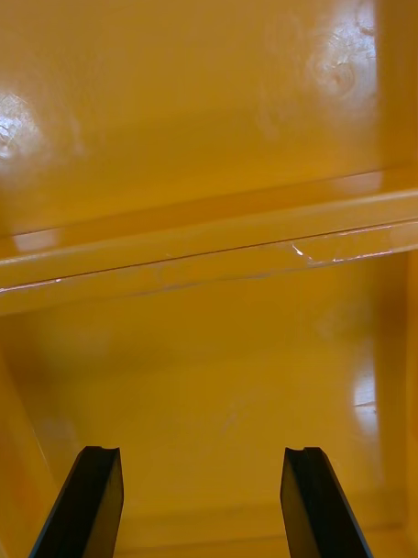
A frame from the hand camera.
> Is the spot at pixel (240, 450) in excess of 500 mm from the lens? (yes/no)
no
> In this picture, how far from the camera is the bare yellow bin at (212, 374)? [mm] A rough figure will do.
275 mm
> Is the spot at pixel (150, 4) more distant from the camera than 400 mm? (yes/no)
no
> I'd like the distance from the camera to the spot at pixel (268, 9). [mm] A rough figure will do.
203 mm
